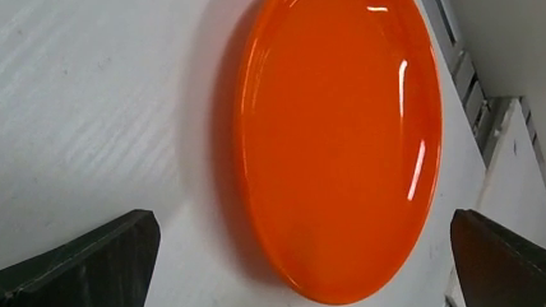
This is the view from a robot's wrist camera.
Operator: Which side of the fingers is the metal rail at 471,94 on, and how far over (centimetres)? Answer in a sentence.
Robot: The arm's lateral step to align the jaws with the metal rail at 471,94 is 12.8 centimeters to the right.
